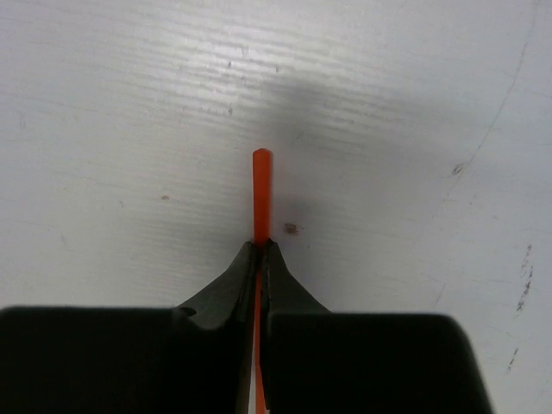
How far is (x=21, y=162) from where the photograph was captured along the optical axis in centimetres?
13.9

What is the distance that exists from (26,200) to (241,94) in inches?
4.06

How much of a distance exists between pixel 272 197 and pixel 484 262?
97 mm

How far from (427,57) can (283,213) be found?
81 mm

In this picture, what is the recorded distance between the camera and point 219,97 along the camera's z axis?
0.130 meters

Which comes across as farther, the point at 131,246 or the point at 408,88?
the point at 131,246

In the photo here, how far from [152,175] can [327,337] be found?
0.124 m

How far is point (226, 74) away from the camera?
0.417ft

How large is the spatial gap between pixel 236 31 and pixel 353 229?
9.0cm

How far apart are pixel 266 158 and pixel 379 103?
0.158 ft

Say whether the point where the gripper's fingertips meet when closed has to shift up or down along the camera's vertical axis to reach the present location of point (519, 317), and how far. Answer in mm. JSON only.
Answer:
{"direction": "down", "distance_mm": 32}

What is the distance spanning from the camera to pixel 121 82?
12.9cm

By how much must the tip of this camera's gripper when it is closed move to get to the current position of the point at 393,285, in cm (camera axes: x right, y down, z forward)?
(5.9, 1.7, 0.2)

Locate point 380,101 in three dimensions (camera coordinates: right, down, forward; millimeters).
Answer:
(40, -42, 129)

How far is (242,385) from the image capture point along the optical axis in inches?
2.90

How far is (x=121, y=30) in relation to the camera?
0.123 m

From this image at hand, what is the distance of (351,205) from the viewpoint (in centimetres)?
14.1

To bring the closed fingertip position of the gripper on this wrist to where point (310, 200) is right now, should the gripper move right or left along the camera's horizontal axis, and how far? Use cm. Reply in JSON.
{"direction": "right", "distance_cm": 2.0}

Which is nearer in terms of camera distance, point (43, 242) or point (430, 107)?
point (430, 107)

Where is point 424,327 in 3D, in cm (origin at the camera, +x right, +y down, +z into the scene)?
(1.5, 1.1, 3.3)

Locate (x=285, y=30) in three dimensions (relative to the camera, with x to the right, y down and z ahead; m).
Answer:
(0.003, -0.066, 0.122)

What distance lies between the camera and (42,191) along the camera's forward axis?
14.2 centimetres

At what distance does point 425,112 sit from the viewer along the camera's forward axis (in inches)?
5.09

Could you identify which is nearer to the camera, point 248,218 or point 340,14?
point 340,14

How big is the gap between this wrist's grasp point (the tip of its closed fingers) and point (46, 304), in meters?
0.107
